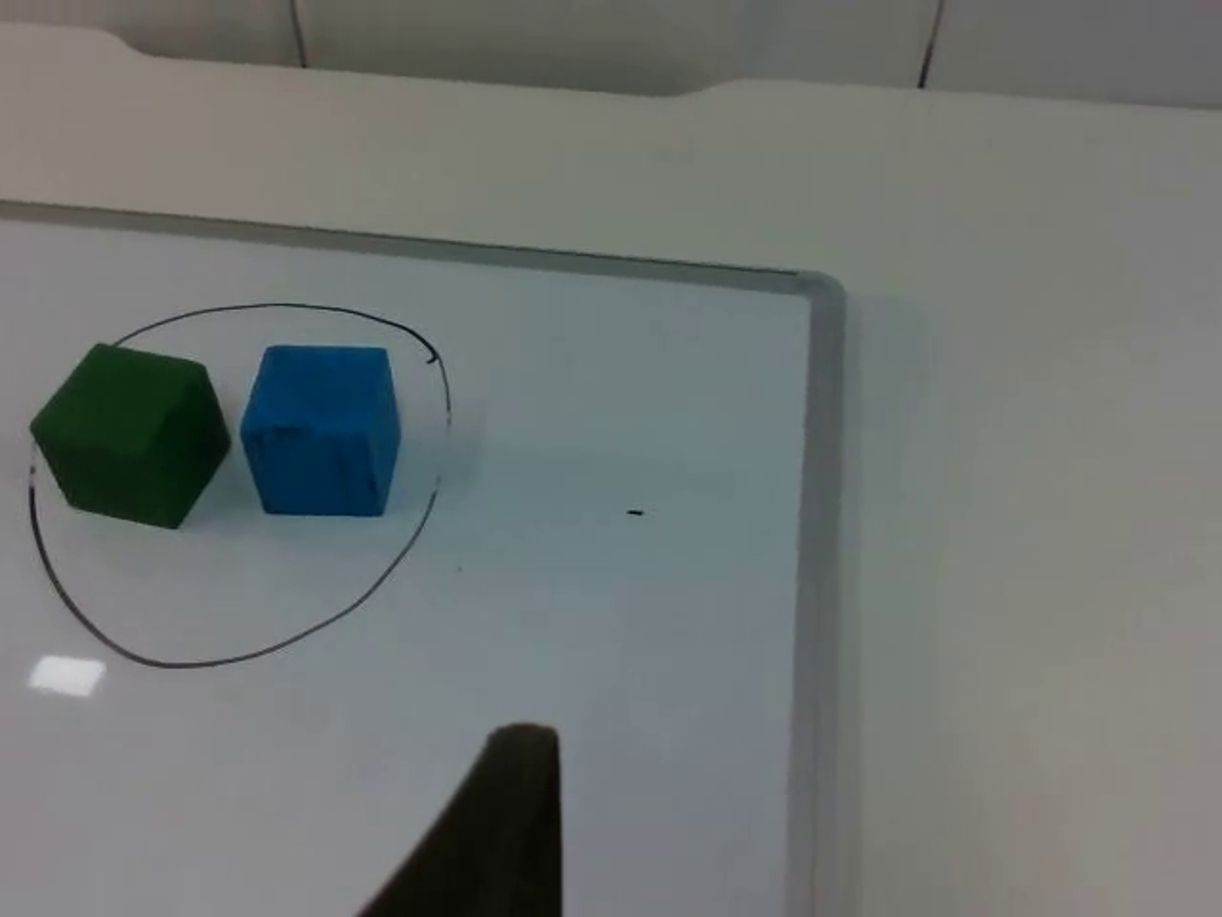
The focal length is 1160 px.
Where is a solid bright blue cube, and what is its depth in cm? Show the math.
Position in the image: (319, 421)
Edge pixels: (320, 346), (320, 514)
Size in the image = 514 - 346 = 168 px
Real size ≈ 6.9 cm
Depth = focal length · real size / size in the image = 1160 · 6.9 / 168 = 47.6 cm
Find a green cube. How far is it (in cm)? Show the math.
Position in the image: (134, 438)
Edge pixels: (112, 516), (147, 354)
Size in the image = √((147 - 112)² + (516 - 354)²) = 166 px
Real size ≈ 6.8 cm
Depth = focal length · real size / size in the image = 1160 · 6.8 / 166 = 47.5 cm
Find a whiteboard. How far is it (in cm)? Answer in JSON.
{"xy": [596, 583], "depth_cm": 46.5}
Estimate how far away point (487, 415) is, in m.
0.528
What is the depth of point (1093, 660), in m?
0.448
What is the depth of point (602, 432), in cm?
52.1
